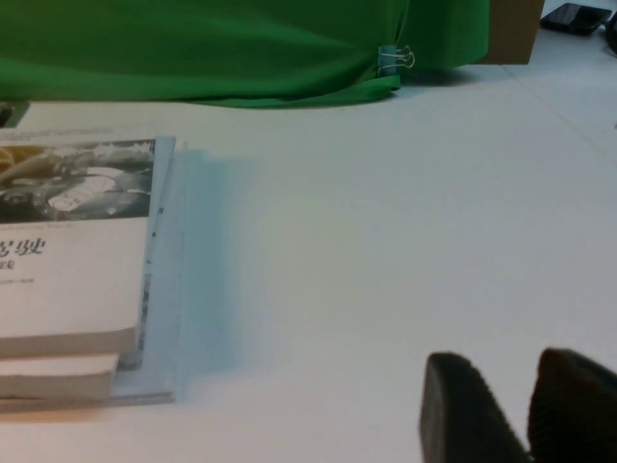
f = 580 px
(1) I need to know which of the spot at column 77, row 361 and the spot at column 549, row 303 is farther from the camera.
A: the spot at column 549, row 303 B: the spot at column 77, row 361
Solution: A
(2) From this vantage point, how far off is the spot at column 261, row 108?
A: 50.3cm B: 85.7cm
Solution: A
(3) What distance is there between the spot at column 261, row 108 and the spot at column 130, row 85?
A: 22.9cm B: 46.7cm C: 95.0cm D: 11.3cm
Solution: D
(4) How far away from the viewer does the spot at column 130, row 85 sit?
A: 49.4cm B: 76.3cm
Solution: A
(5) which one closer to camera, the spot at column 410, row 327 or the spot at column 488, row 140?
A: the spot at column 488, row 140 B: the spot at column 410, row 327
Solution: B
